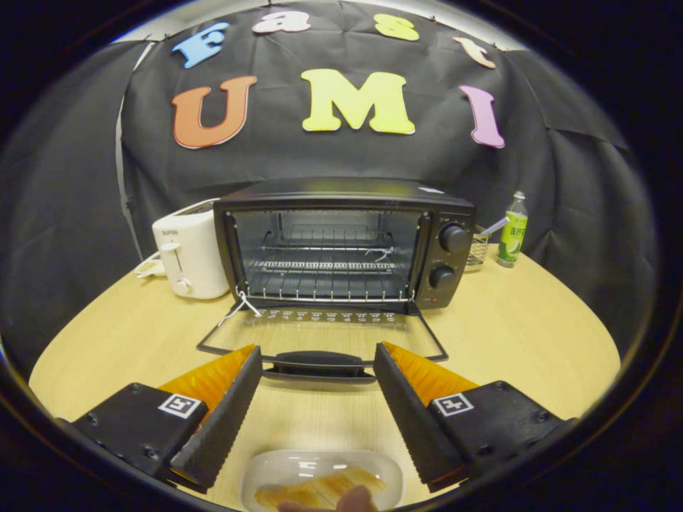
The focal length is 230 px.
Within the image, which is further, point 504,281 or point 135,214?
point 135,214

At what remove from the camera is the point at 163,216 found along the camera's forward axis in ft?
1.947

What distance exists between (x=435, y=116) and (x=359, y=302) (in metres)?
0.686

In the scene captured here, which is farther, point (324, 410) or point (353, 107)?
point (353, 107)

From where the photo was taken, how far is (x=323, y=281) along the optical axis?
0.343 metres

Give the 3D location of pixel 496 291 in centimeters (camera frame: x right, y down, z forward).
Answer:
(30.8, 7.6, 36.7)

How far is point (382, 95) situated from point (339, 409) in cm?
83.0

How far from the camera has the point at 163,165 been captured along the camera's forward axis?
1.678ft

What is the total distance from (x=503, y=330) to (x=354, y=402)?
0.252 metres

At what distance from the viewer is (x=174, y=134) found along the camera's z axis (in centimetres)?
47.6

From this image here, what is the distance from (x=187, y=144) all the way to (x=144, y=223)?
1.218ft

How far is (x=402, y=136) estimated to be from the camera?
57.3cm

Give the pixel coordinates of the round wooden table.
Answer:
(533, 334)

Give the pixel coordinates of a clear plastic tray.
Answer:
(284, 466)

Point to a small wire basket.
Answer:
(478, 249)

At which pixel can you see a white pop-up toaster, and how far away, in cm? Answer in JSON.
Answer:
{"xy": [191, 252], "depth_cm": 27.9}

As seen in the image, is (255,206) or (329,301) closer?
(255,206)

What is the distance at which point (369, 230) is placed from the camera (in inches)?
18.99

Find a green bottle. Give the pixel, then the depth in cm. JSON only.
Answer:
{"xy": [513, 231], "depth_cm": 41.6}

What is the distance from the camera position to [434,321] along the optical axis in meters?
0.302

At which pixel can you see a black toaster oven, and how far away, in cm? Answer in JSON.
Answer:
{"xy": [348, 238], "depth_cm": 47.4}

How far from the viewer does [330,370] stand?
198mm

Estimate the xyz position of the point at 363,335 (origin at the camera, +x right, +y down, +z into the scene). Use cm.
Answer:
(3.0, 11.7, 27.9)
